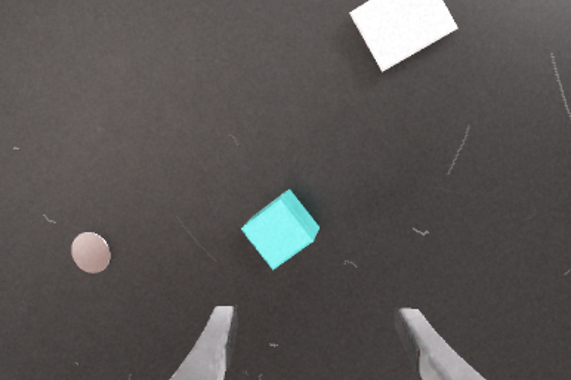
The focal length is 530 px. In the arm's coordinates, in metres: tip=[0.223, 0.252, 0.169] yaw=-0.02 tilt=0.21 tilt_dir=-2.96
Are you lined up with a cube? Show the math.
Cube: pixel (281, 229)
Spot straight below the gripper: (347, 215)
Offset right in the image ~ -0.029 m
Offset up in the image ~ -0.002 m
Image right, in the arm's axes = (cos(yaw), sin(yaw)) = (cos(-0.02), sin(-0.02)) = (1.000, -0.020)
Image up, in the arm's axes = (-sin(yaw), cos(yaw)) = (0.020, 1.000)
Move = offset right * image right + offset up * image up = -0.029 * (1.000, -0.020) + (-0.002) * (0.020, 1.000) = (-0.029, -0.001) m
Target = tip + move = (0.223, 0.252) + (-0.029, -0.001) = (0.194, 0.251) m
Length of the move = sqrt((-0.029)**2 + (-0.001)**2) = 0.029 m
Lined up (within 0.02 m)? 0.029 >= 0.02, so no
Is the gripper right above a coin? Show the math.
Coin: pixel (90, 252)
Spot straight below the gripper: (347, 215)
Offset right in the image ~ -0.144 m
Offset up in the image ~ -0.031 m
Image right, in the arm's axes = (cos(yaw), sin(yaw)) = (cos(-0.02), sin(-0.02)) = (1.000, -0.020)
Image up, in the arm's axes = (-sin(yaw), cos(yaw)) = (0.020, 1.000)
Move = offset right * image right + offset up * image up = -0.144 * (1.000, -0.020) + (-0.031) * (0.020, 1.000) = (-0.145, -0.028) m
Target = tip + move = (0.223, 0.252) + (-0.145, -0.028) = (0.078, 0.224) m
Length of the move = sqrt((-0.145)**2 + (-0.028)**2) = 0.148 m
Lined up (within 0.02 m)? 0.148 >= 0.02, so no
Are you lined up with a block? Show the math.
Block: pixel (403, 19)
Spot straight below the gripper: (347, 215)
Offset right in the image ~ 0.021 m
Offset up in the image ~ 0.093 m
Image right, in the arm's axes = (cos(yaw), sin(yaw)) = (cos(-0.02), sin(-0.02)) = (1.000, -0.020)
Image up, in the arm's axes = (-sin(yaw), cos(yaw)) = (0.020, 1.000)
Move = offset right * image right + offset up * image up = 0.021 * (1.000, -0.020) + 0.093 * (0.020, 1.000) = (0.023, 0.093) m
Target = tip + move = (0.223, 0.252) + (0.023, 0.093) = (0.246, 0.345) m
Length of the move = sqrt(0.023**2 + 0.093**2) = 0.096 m
Lined up (within 0.02 m)? 0.096 >= 0.02, so no
